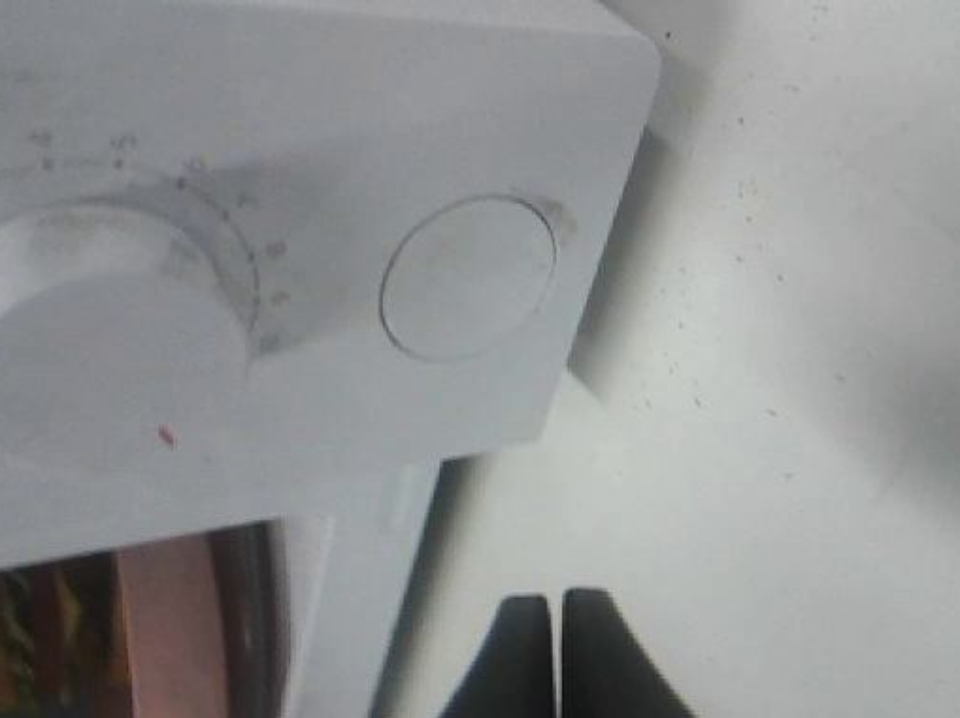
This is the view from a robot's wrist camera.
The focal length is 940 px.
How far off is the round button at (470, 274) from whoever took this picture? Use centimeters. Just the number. 16.8
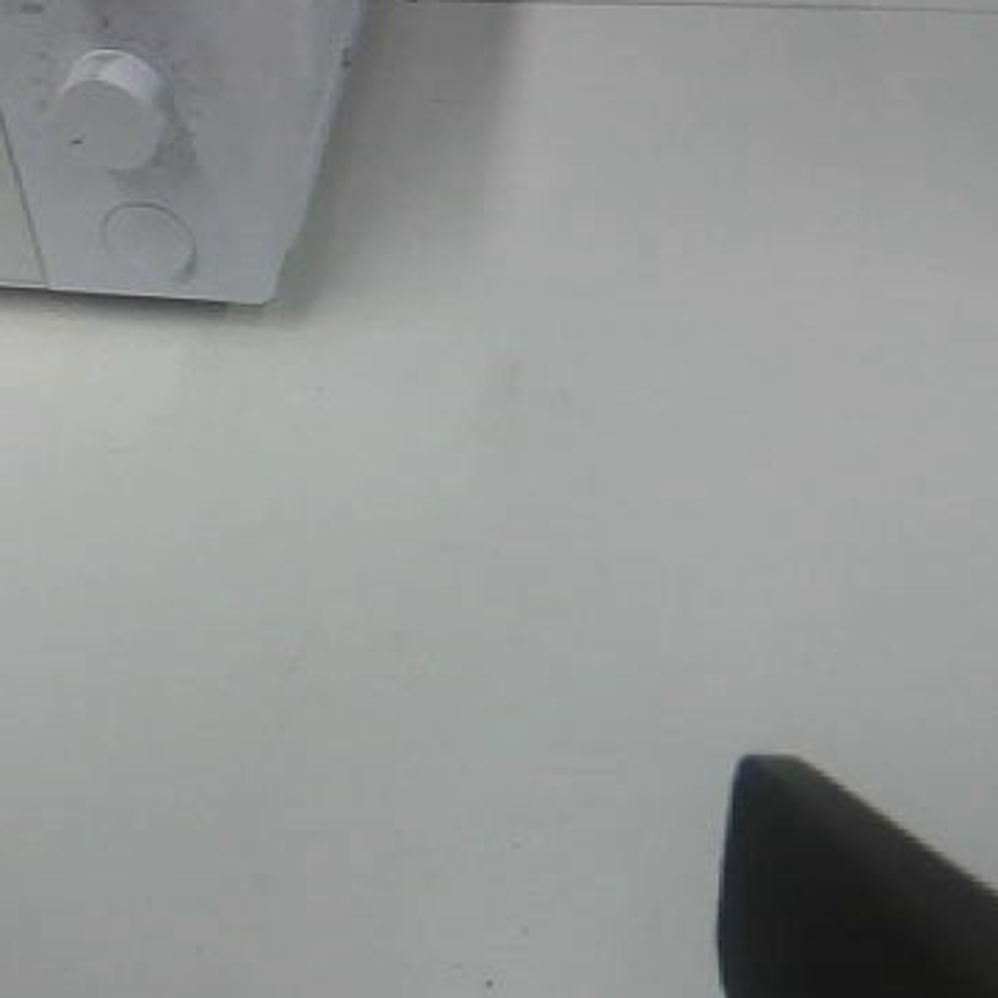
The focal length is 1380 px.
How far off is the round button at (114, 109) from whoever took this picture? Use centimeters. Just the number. 46.4
